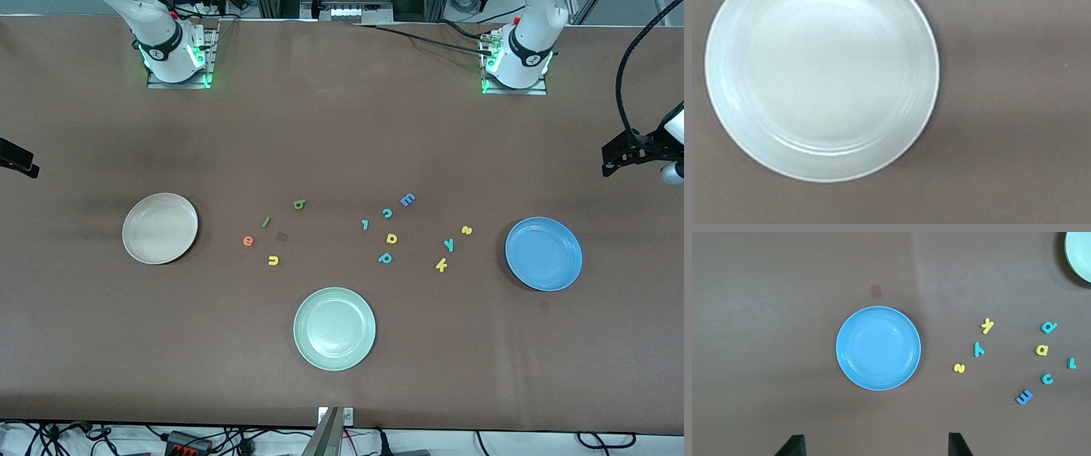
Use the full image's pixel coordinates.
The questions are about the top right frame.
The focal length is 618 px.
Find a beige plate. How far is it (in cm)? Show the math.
Position in the image: (819, 68)
Edges: (705, 68), (940, 68)
Size in the image = 940 - 705 = 235 px
Physical size ≈ 20.0 cm
Distance = focal length × physical size / size in the image = 618 × 20.0 / 235 = 52.6 cm
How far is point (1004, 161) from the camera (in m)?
0.557
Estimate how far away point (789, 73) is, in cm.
54.3
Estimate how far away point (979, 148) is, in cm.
55.5
